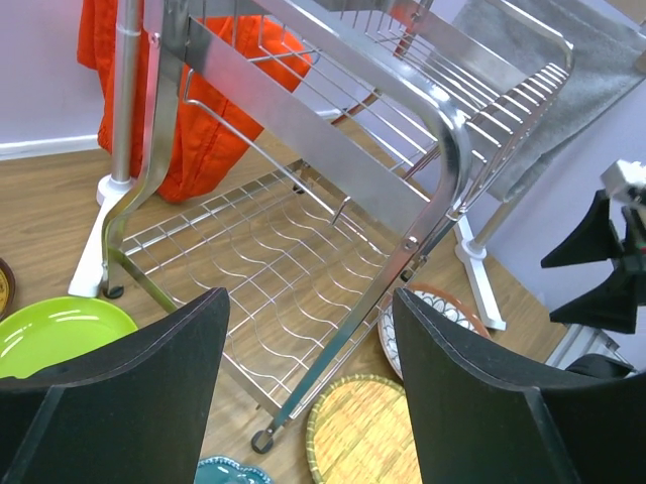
- required lateral move for the lime green plate near (57, 330): left
- the woven plate near (359, 441) left/right of gripper: right
- tool tip to the woven plate near (359, 441) along axis: 44 millimetres
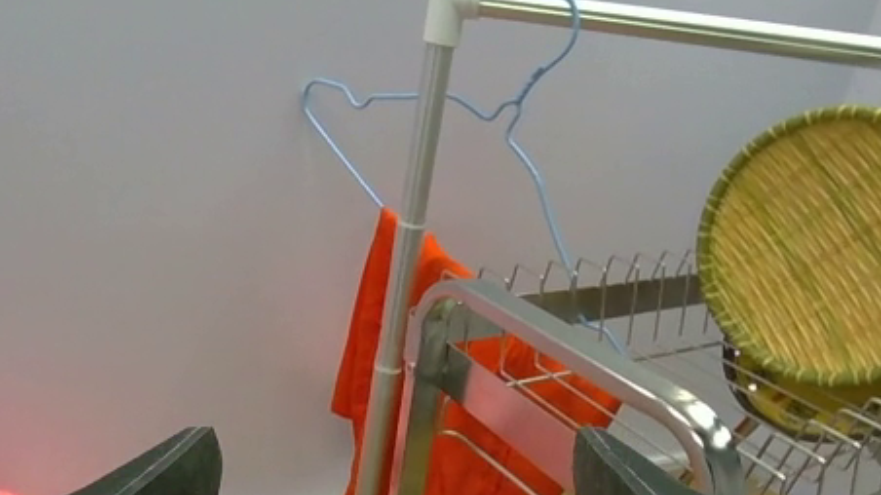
- required lateral move for the woven-yellow plate near (813, 291): right
- tool tip to the woven-yellow plate near (813, 291) along axis: 273 millimetres
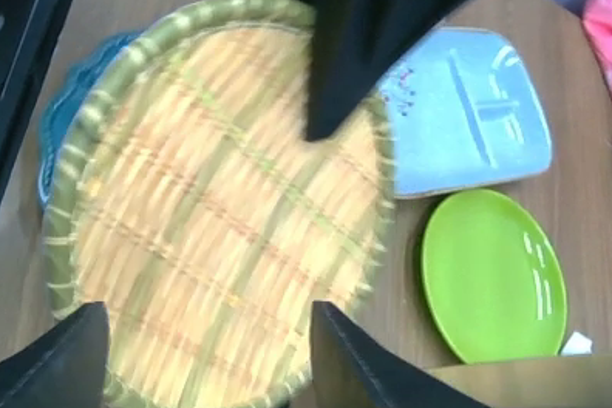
- tool tip to the woven-yellow plate near (198, 218) along axis: 77 millimetres
